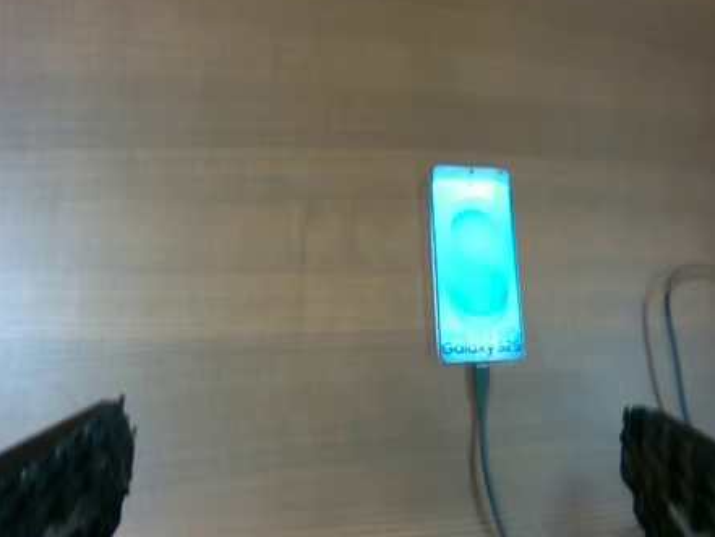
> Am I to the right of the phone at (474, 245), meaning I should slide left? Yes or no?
No.
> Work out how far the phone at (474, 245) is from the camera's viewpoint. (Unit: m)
0.411m.
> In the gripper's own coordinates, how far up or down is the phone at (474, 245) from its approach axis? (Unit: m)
0.108m down.
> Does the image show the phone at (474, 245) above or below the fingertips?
Above.
